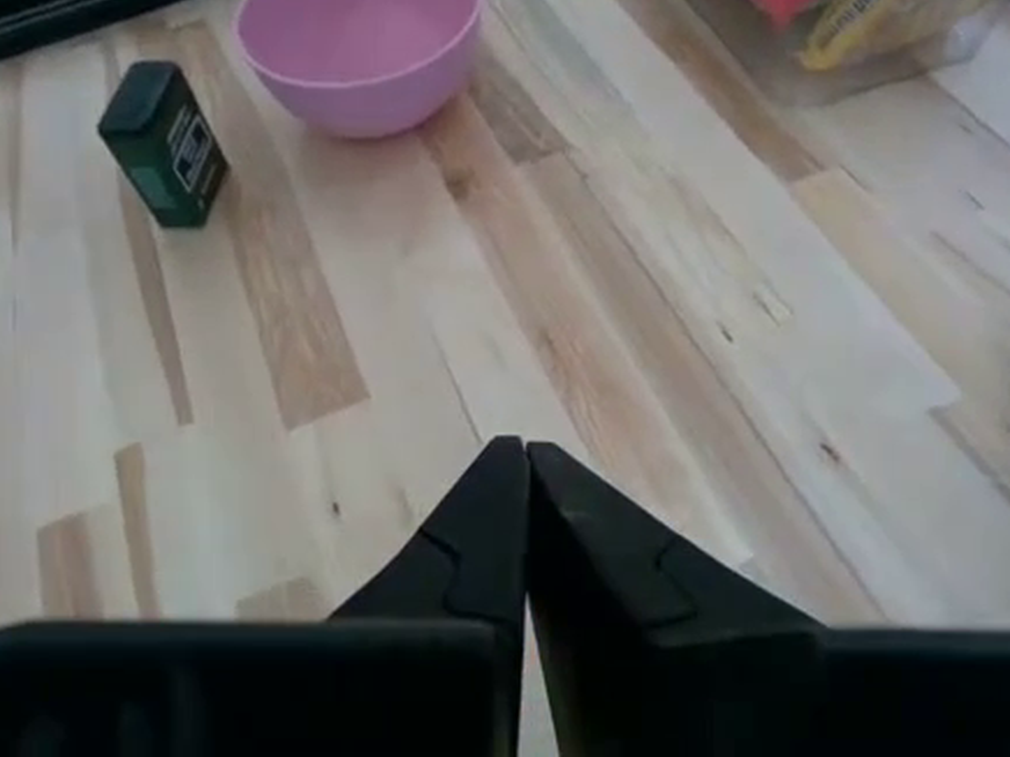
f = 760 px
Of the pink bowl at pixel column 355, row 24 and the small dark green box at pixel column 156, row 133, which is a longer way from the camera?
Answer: pink bowl
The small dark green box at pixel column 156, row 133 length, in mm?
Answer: 91
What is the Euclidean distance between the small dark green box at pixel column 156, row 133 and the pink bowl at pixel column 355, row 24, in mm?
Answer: 171
